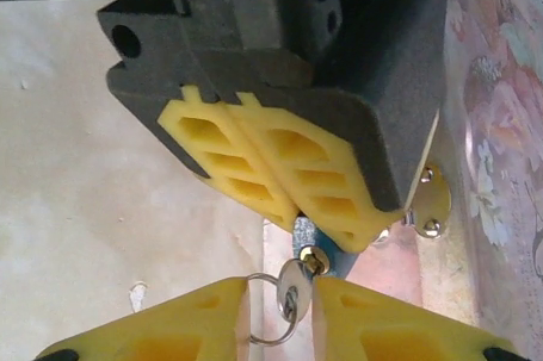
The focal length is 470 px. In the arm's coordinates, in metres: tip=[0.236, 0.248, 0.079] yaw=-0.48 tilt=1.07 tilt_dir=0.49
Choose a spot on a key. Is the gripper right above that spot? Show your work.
Key: at (291, 297)
Where the gripper would land: (108, 300)
Gap right in the picture ~ 0.017 m
Gap up in the picture ~ 0.001 m
Picture right, in the arm's axes = (cos(yaw), sin(yaw)) = (cos(-0.48), sin(-0.48)) = (0.887, -0.462)
Picture up, in the arm's axes = (-sin(yaw), cos(yaw)) = (0.462, 0.887)
Move = gap right * picture right + gap up * picture up = 0.017 * (0.887, -0.462) + 0.001 * (0.462, 0.887) = (0.016, -0.007) m
Goal = tip + move = (0.236, 0.248) + (0.016, -0.007) = (0.252, 0.241) m
Length of the move = sqrt(0.016**2 + (-0.007)**2) = 0.017 m
Lined up (within 0.02 m)? 0.017 < 0.02, so yes
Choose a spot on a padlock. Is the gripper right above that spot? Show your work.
Padlock: at (329, 254)
Where the gripper would land: (108, 300)
Gap right in the picture ~ 0.020 m
Gap up in the picture ~ 0.010 m
Picture right, in the arm's axes = (cos(yaw), sin(yaw)) = (cos(-0.48), sin(-0.48)) = (0.887, -0.462)
Picture up, in the arm's axes = (-sin(yaw), cos(yaw)) = (0.462, 0.887)
Move = gap right * picture right + gap up * picture up = 0.020 * (0.887, -0.462) + 0.010 * (0.462, 0.887) = (0.022, 0.000) m
Goal = tip + move = (0.236, 0.248) + (0.022, 0.000) = (0.258, 0.248) m
Length of the move = sqrt(0.022**2 + 0.000**2) = 0.022 m
Lined up (within 0.02 m)? 0.022 >= 0.02, so no
